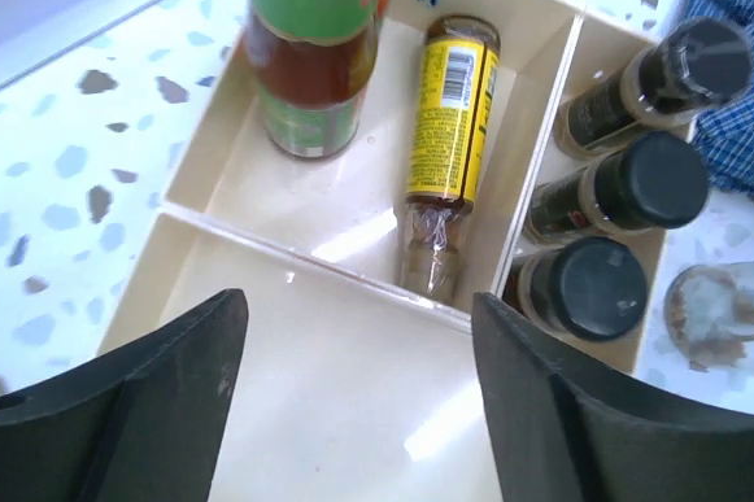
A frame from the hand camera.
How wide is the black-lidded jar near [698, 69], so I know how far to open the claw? Looks like 37 mm.
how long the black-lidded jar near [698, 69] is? About 107 mm.
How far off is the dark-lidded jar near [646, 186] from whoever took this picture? It's 204 mm away.
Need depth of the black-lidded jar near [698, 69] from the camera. Roughly 215 mm from the viewpoint.
